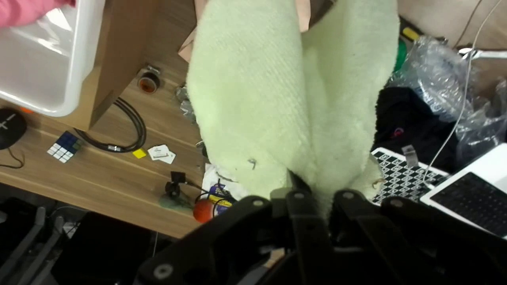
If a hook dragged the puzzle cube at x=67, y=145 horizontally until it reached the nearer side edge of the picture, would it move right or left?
Left.

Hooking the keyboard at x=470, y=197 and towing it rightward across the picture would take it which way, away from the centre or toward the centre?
Away from the centre.

